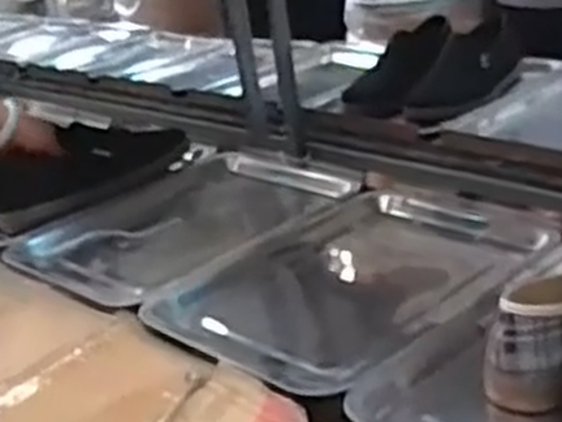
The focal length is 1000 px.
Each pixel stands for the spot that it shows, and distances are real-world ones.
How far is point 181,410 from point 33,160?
59.8cm

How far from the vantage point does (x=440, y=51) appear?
5.165ft

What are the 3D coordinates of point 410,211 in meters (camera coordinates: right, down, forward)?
(0.147, 0.000, 1.132)

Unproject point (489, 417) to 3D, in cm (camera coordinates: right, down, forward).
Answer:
(16.5, 16.1, 79.5)

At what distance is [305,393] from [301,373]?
0.115 feet

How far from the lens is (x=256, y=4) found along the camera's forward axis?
4.674ft

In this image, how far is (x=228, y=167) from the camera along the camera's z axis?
139.3cm

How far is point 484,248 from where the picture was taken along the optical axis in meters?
1.043

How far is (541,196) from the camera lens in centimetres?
121.3

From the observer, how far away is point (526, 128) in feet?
4.563

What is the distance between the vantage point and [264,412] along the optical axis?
782 millimetres

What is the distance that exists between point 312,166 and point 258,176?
0.078 metres

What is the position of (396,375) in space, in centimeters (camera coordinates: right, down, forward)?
(9.5, 13.4, 82.6)

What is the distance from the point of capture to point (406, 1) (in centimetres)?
240.6

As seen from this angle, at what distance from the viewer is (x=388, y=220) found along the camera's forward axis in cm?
113.5
